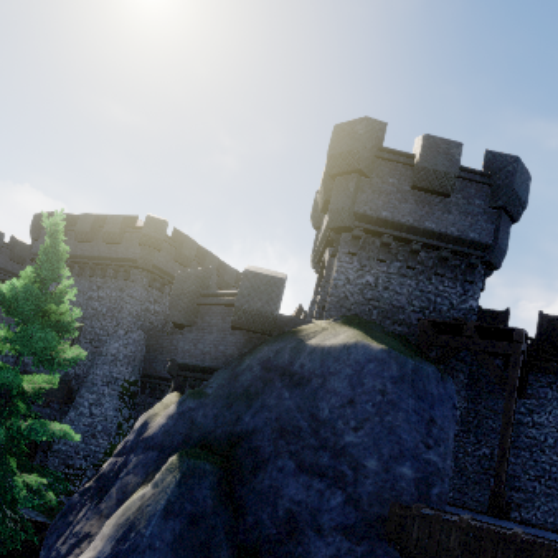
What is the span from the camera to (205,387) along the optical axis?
49.9 feet

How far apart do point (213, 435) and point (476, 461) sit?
920 centimetres

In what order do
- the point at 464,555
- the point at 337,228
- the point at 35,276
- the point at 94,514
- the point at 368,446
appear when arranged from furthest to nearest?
the point at 337,228
the point at 35,276
the point at 94,514
the point at 368,446
the point at 464,555

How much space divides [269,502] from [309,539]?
1226 mm

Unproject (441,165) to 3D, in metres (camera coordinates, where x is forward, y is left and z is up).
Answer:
(17.60, -5.33, 3.64)

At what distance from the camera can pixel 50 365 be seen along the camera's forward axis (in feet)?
54.4

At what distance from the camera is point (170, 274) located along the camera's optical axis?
33.7 meters

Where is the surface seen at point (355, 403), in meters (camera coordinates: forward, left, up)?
(12.68, -1.88, -3.07)

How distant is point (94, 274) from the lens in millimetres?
33905

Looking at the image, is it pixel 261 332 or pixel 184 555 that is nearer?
pixel 184 555

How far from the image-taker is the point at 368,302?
17.2 meters

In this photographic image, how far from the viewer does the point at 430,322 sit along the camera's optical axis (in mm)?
15786

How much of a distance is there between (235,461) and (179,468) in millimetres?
1442

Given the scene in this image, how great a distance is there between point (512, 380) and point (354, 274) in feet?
19.3

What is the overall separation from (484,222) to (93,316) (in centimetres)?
2404

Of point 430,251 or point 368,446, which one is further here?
point 430,251

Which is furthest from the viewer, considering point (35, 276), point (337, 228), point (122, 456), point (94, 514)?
point (337, 228)

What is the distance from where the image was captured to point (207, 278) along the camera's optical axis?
18757mm

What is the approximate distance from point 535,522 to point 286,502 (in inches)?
359

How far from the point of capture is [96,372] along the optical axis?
3040 cm

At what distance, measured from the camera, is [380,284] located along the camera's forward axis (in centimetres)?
1744

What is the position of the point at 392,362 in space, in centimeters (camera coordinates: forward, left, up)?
(1335, -290, -216)
